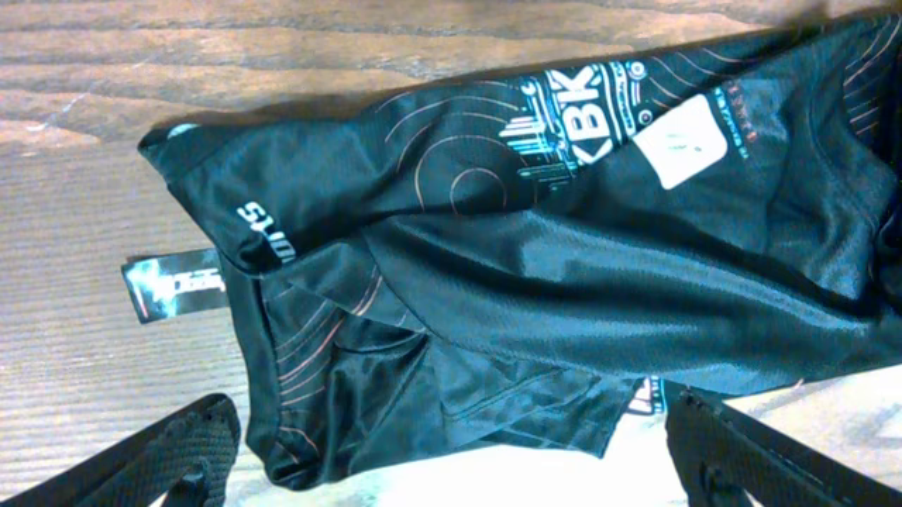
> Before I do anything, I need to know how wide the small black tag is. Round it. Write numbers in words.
three centimetres
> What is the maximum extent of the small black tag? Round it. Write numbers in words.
four centimetres
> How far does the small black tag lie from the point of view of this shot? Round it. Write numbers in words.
twenty-two centimetres
